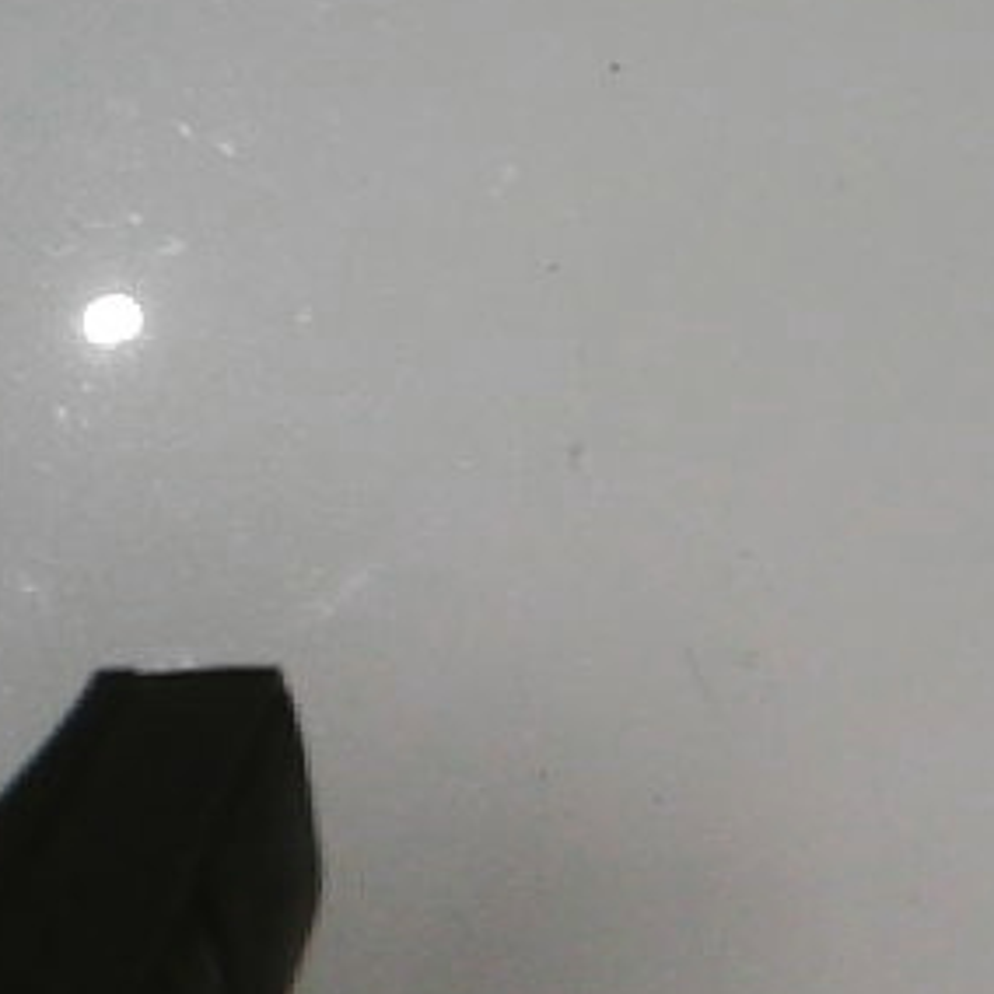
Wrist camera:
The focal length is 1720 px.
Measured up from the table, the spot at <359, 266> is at 0mm.
